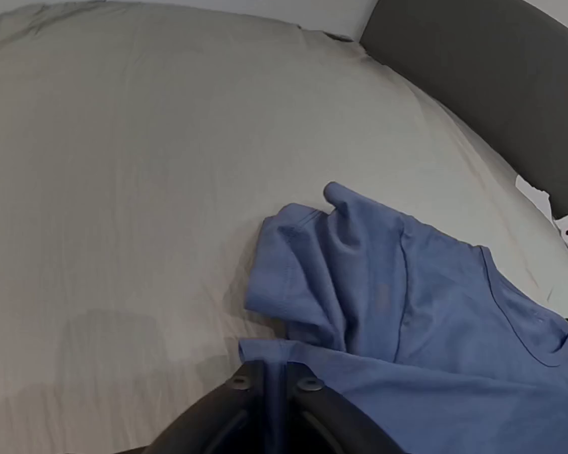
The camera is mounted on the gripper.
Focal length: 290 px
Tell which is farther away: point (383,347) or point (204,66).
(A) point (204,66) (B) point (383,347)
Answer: A
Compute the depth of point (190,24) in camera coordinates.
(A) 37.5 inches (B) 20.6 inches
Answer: B
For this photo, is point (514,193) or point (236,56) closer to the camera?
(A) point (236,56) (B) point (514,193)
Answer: A
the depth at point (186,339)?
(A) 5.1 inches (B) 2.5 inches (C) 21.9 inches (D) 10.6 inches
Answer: A
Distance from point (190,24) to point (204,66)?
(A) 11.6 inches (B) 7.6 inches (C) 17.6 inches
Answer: A
